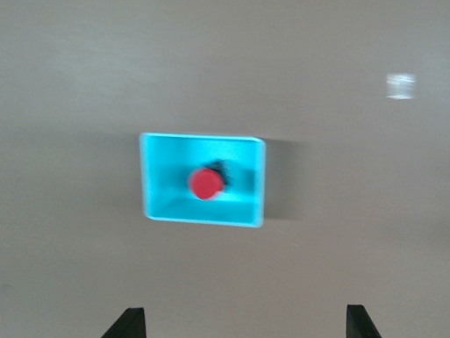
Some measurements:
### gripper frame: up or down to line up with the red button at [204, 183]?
Move the gripper up.

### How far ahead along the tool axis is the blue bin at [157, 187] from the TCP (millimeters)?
Around 281 millimeters to go.

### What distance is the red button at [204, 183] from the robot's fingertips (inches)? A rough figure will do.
Something like 10 inches.

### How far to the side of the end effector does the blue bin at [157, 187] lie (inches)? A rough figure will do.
Should be 5 inches to the left.

